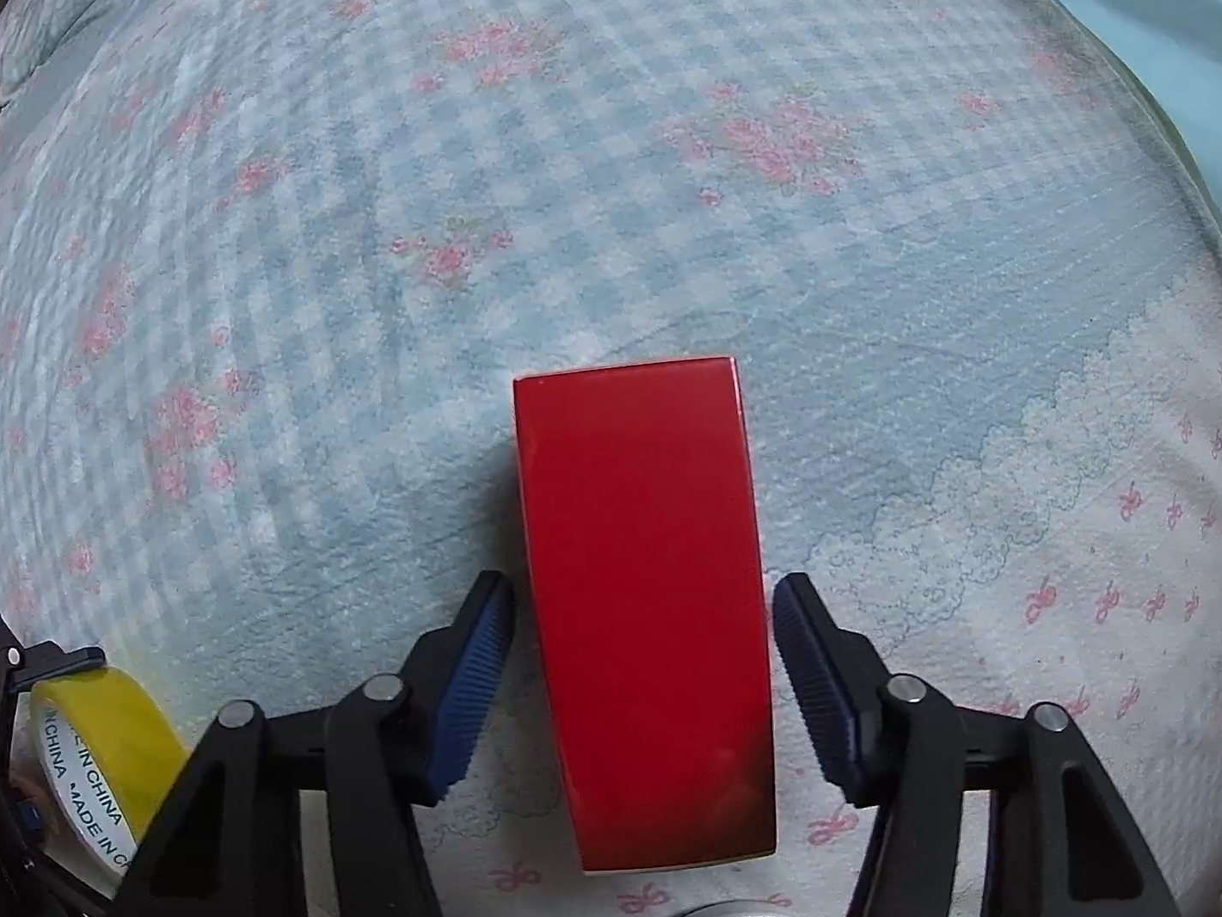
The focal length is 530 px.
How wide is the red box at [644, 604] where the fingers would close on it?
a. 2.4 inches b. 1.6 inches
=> b
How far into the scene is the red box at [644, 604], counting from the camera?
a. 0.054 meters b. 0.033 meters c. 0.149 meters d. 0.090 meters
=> d
